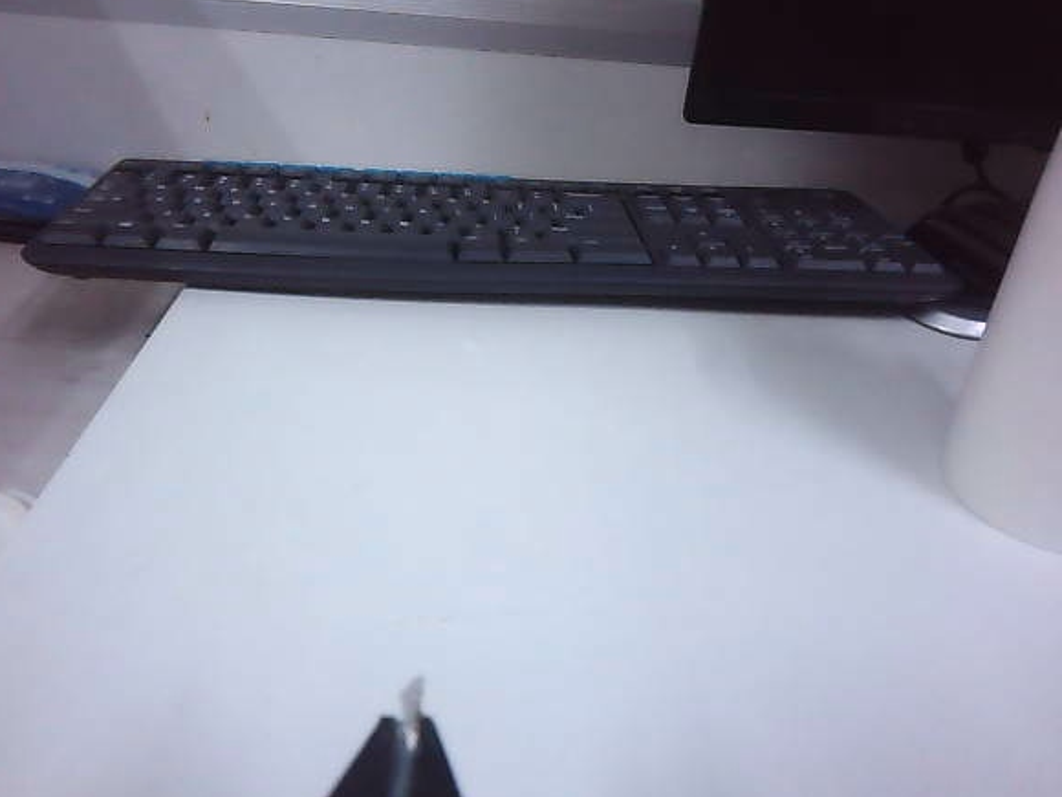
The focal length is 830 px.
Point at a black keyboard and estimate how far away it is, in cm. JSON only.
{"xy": [476, 228], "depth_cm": 41.5}
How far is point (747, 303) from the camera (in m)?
0.42
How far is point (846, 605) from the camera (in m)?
0.25
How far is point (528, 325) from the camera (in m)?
0.38
